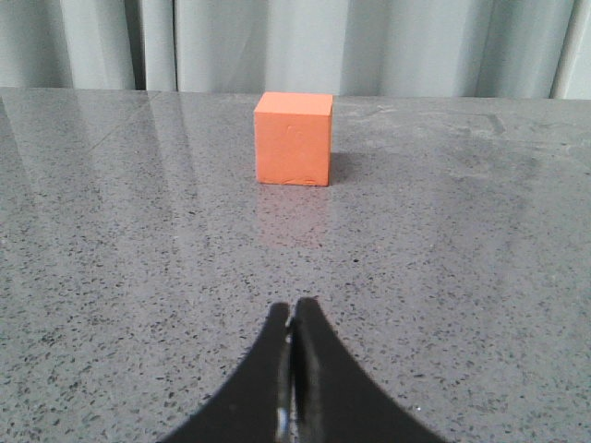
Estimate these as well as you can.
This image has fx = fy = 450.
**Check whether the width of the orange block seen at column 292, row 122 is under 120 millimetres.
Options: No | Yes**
Yes

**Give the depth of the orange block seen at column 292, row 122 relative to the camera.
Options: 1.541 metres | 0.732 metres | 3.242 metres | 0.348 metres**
0.348 metres

